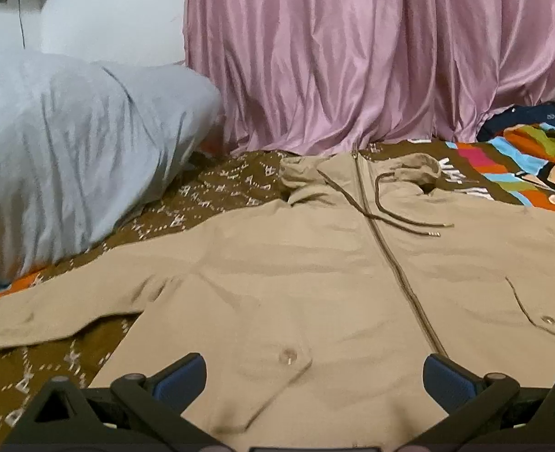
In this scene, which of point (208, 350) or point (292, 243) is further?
point (292, 243)

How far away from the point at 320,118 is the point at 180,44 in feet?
2.325

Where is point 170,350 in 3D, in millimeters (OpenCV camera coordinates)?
(-95, 105, 271)

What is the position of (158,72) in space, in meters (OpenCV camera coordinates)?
(-0.359, -0.463, 0.896)

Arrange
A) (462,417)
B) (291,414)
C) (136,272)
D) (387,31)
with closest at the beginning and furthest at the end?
(462,417) < (291,414) < (136,272) < (387,31)

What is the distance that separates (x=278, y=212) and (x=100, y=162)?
1.280 feet

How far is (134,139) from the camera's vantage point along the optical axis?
694 millimetres

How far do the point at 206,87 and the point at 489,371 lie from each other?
0.988 metres

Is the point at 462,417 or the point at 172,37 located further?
the point at 172,37

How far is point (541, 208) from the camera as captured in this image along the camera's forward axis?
1.565 ft

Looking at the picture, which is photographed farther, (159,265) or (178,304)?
(159,265)

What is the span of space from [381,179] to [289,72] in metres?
0.712

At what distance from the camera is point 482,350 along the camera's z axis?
0.737 feet

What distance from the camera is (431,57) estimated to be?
1041 millimetres

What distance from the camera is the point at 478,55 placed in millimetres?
1059

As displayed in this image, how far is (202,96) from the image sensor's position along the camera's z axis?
88.4cm

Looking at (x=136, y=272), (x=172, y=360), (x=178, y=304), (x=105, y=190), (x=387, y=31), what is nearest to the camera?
(x=172, y=360)

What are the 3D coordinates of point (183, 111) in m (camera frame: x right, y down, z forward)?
(-0.236, -0.286, 0.788)

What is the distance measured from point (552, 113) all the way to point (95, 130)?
59.26 inches

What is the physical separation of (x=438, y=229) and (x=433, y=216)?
4.0cm

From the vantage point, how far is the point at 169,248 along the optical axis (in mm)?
486

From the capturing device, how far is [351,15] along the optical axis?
93.2cm

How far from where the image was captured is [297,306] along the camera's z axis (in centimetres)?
32.7
